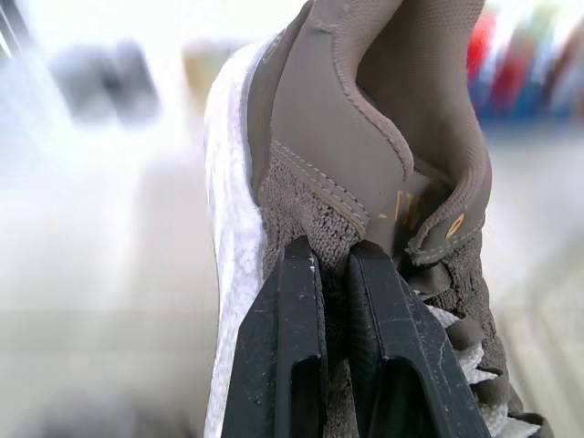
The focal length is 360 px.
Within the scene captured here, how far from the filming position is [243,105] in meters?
0.138

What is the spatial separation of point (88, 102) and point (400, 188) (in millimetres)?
329

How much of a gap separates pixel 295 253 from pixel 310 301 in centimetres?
1.5

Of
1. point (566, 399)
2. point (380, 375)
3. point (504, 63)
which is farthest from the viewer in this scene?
point (504, 63)

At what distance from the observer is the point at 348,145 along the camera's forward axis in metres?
0.088

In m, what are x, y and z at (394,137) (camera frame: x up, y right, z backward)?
(0.020, 0.024, -0.087)

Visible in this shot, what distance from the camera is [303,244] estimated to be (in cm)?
8.4

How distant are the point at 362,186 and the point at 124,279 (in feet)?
0.598

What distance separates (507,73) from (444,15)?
0.321m

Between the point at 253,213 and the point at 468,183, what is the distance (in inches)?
2.48

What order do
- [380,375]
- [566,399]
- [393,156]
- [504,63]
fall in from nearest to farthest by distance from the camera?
1. [380,375]
2. [393,156]
3. [566,399]
4. [504,63]

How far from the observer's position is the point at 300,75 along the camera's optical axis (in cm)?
10.2

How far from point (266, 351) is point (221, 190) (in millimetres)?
79

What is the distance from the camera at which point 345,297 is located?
0.081m

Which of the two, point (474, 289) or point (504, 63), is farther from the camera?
point (504, 63)

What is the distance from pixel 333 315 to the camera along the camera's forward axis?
8.0 centimetres

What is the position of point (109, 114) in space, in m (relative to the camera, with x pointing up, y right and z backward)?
(0.092, -0.164, -0.316)

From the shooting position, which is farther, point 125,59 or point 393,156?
point 125,59

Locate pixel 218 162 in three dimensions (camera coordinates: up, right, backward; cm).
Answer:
(2.1, -2.9, -13.8)

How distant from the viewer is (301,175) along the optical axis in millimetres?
94

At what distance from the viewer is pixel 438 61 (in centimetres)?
11.0

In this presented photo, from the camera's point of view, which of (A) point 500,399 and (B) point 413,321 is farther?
(A) point 500,399

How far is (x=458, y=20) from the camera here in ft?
0.338
